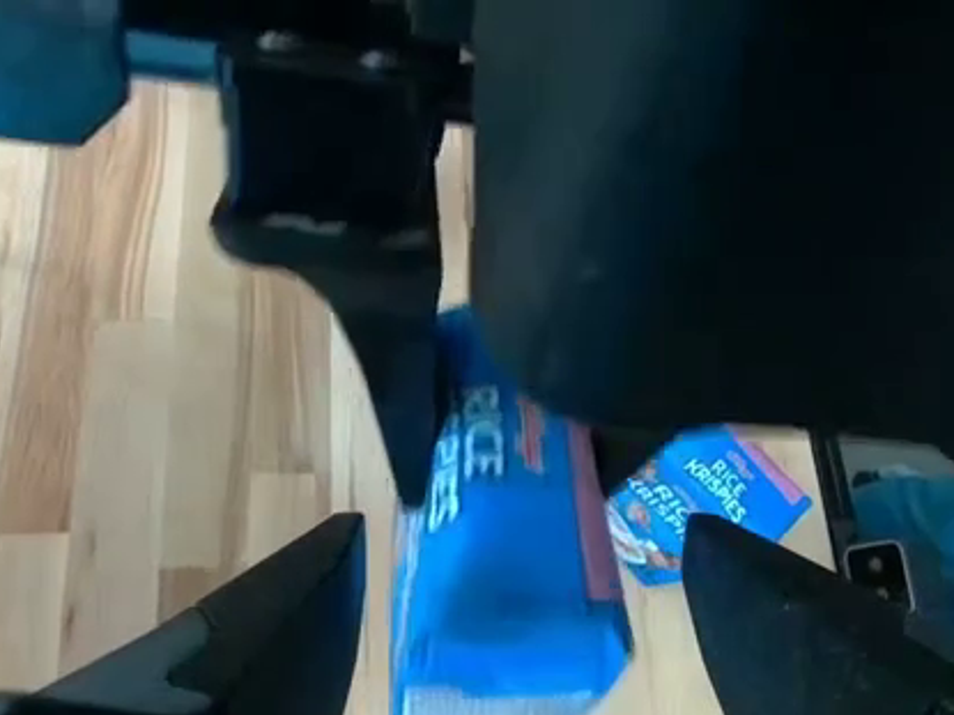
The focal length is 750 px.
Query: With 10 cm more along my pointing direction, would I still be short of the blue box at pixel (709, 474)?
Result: yes
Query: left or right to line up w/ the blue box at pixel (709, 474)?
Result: right
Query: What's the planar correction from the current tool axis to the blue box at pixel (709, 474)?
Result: right: 9.6 cm, down: 8.0 cm
